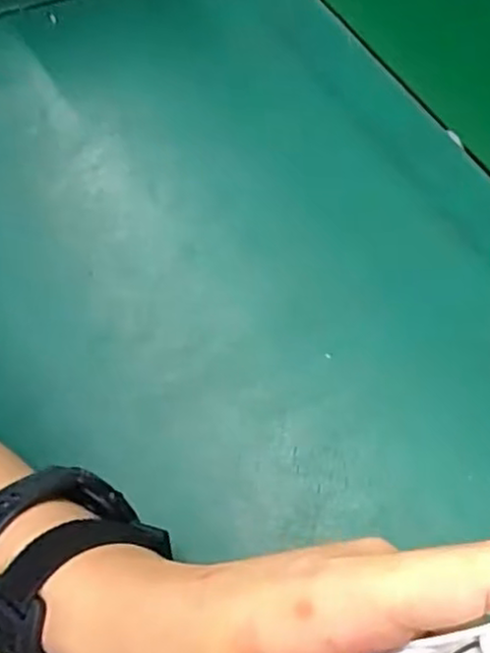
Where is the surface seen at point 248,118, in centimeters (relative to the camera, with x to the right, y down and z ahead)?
(0.5, -16.7, 56.0)

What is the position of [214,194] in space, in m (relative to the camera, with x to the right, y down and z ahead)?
(-0.020, -0.100, 0.531)

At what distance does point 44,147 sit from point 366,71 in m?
0.257

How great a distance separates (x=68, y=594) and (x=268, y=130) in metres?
0.396

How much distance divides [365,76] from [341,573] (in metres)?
0.429

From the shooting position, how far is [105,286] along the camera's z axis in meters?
0.500

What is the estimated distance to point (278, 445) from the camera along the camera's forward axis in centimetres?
43.1

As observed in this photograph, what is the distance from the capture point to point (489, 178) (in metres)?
0.473

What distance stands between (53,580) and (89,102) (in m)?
0.421

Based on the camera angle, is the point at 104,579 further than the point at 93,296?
No

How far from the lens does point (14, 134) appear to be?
581 mm

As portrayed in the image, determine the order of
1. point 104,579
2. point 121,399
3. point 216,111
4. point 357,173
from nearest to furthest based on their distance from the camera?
point 104,579, point 121,399, point 357,173, point 216,111

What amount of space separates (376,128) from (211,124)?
5.37 inches

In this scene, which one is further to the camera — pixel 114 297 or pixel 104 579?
pixel 114 297

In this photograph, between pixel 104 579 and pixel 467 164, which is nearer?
pixel 104 579

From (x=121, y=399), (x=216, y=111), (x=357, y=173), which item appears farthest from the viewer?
(x=216, y=111)

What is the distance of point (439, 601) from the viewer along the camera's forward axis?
18.4 cm

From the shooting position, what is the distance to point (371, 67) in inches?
20.90

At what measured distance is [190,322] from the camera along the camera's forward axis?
47.8cm

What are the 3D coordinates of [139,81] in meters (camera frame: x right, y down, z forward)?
(-0.084, -0.203, 0.588)

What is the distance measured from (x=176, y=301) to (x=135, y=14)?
28.7 cm

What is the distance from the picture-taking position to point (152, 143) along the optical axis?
0.562 m

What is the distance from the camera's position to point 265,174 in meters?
0.534
